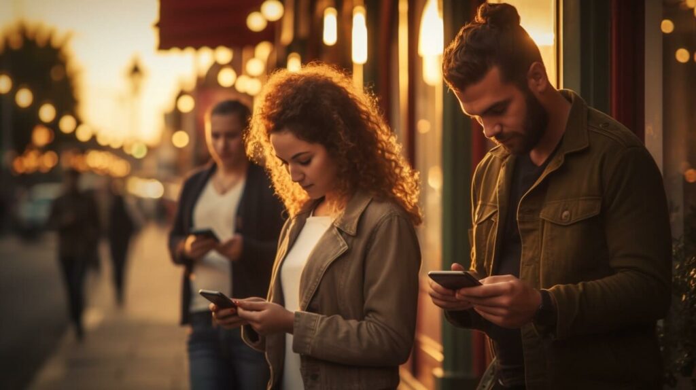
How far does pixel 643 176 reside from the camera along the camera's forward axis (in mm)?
2598

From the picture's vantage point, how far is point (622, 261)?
2578mm

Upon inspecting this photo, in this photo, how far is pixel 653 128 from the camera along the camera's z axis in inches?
152

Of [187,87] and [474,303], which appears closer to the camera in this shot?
[474,303]

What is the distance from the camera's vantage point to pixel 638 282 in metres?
2.55

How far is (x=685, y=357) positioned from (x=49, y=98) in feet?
234

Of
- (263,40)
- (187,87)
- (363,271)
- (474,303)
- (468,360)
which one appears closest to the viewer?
(474,303)

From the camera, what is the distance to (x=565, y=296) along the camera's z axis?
8.48 feet

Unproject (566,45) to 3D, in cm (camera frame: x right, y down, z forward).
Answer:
(85, -58, 399)

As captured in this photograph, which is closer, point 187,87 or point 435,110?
point 435,110

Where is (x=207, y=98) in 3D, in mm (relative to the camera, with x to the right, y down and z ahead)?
(-3609, -2473, 26375)

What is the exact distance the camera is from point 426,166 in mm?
8867

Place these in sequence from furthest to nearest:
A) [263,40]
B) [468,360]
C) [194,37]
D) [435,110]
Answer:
[263,40]
[194,37]
[435,110]
[468,360]

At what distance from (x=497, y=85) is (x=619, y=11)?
1.31m

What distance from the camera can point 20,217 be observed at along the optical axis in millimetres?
39125

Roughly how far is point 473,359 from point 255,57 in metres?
18.6

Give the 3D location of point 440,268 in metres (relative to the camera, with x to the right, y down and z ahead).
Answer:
(0.66, 0.52, 7.31)

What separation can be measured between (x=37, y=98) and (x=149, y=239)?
2985cm

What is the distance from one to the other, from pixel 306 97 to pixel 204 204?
212cm

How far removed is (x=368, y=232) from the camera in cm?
323

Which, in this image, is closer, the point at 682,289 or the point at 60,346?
the point at 682,289

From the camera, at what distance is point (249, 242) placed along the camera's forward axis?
5.07 meters

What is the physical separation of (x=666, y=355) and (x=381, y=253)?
4.00ft
